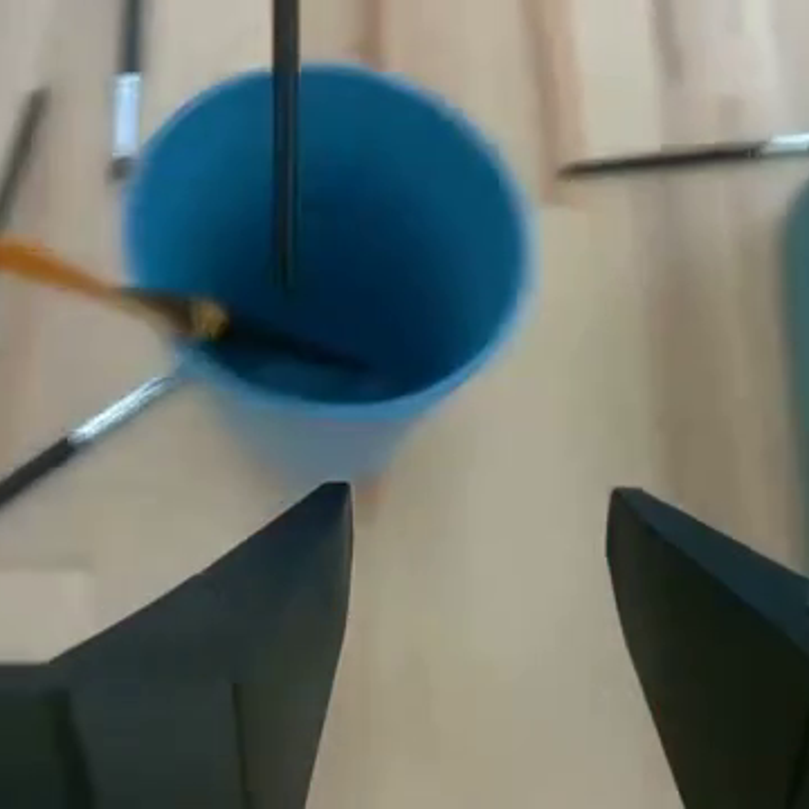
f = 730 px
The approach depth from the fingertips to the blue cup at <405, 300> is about 0.130 meters.
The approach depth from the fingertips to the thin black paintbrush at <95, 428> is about 0.134 meters.
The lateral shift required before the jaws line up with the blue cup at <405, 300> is 0.016 meters left.
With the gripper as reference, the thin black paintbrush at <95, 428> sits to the left.
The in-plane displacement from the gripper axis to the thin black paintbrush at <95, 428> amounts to 0.123 meters left and 0.038 meters down.
